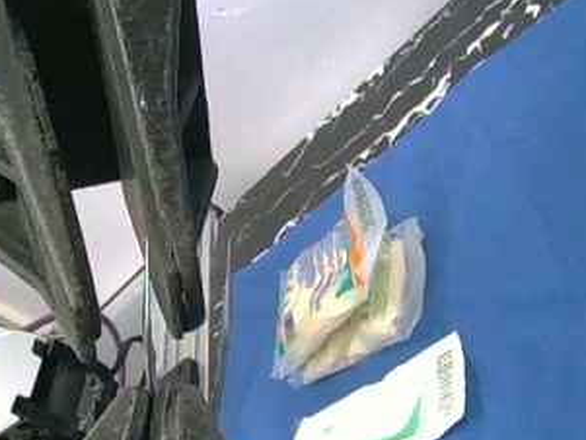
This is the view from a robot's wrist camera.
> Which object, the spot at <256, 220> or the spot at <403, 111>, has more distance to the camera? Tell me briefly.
The spot at <256, 220>.
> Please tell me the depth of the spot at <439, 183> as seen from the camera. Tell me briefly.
It's roughly 51.7 cm from the lens.
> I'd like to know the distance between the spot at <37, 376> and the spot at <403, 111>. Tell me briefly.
I'd say 33.8 cm.
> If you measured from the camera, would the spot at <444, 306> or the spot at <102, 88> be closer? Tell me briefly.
The spot at <102, 88>.
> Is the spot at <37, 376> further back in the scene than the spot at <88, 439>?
Yep.
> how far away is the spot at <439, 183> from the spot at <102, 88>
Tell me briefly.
Straight line: 35.8 cm.
